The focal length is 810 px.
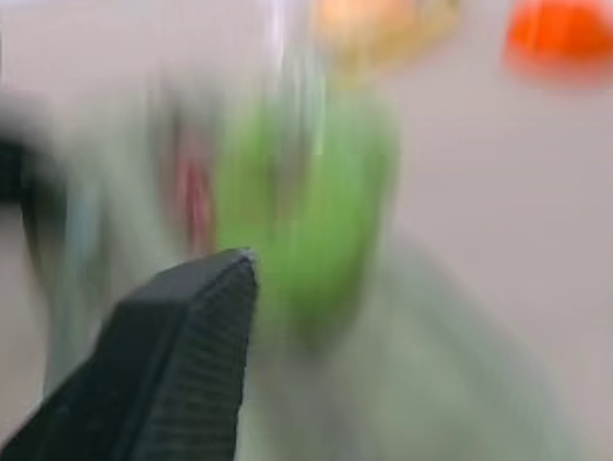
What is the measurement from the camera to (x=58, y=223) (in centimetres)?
29.9

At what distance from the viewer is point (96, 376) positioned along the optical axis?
2.85 inches

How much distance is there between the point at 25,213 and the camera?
307 mm

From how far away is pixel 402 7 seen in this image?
26.40 inches

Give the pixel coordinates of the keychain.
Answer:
[300,198]

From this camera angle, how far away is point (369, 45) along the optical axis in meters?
0.655

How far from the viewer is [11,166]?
1.001 feet

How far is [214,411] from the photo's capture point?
8.5 cm
